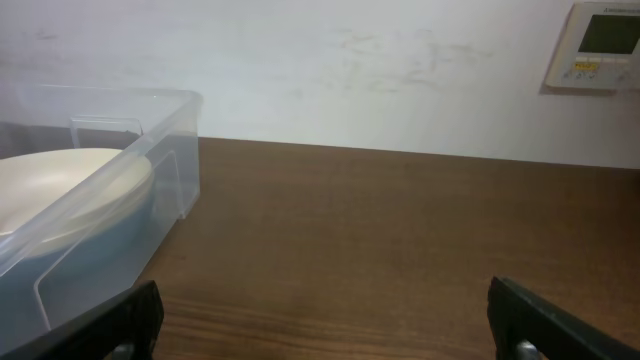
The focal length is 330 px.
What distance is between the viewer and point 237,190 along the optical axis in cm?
47.0

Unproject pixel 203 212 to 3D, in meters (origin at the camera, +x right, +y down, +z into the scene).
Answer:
(-0.147, 0.044, 0.419)

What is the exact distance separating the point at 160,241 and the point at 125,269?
0.068 m

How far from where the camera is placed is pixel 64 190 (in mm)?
396

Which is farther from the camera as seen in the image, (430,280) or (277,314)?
(430,280)

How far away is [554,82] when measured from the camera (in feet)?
1.756

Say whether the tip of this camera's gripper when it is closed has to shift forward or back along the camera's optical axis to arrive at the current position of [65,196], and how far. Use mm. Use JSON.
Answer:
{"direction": "forward", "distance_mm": 106}

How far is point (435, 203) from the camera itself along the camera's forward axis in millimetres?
465

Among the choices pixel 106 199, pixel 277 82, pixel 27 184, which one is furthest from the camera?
pixel 277 82

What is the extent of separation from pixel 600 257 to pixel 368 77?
16.24 inches

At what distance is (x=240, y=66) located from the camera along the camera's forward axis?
585mm

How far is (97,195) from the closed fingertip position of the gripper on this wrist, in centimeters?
20.3

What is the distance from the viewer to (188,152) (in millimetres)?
397

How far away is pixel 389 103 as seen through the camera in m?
0.589

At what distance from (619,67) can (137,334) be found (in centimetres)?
71.5

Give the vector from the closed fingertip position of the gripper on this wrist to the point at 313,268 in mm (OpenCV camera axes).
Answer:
(-4, 60, 247)

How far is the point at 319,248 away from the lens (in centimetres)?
37.1

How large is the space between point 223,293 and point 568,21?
619 millimetres

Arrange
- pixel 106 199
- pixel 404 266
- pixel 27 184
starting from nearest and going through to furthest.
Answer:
pixel 106 199 → pixel 404 266 → pixel 27 184

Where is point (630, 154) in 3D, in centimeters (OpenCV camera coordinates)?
(57.0, -4.4, 58.5)

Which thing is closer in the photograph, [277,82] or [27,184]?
[27,184]

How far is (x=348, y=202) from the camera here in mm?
457

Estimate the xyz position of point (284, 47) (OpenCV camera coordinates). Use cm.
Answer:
(-5.7, -22.8, 56.3)

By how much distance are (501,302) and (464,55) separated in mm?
547

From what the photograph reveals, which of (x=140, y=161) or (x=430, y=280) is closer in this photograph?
(x=140, y=161)

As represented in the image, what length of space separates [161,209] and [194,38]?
362 mm

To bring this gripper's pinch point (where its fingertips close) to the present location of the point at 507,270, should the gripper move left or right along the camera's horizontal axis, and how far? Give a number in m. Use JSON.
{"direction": "right", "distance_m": 0.208}
